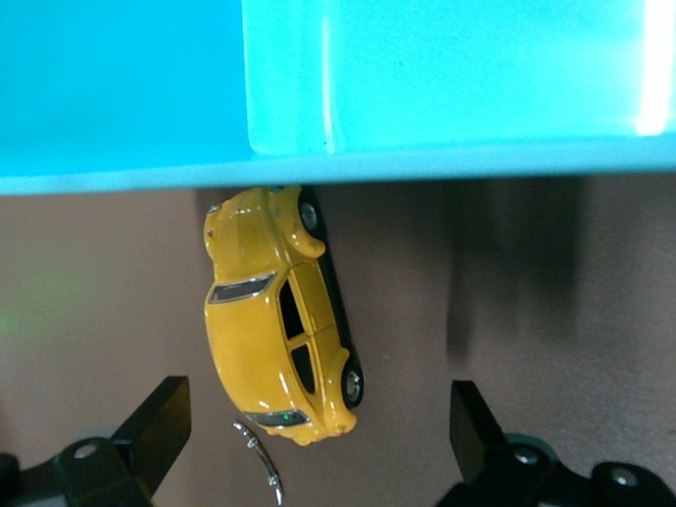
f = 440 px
1. What would the camera-frame (x right, y up, z backward) coordinates of the yellow beetle car be, in inches, if you shifted the origin to the gripper's fingertips?
(-0.5, 0.7, 0.3)
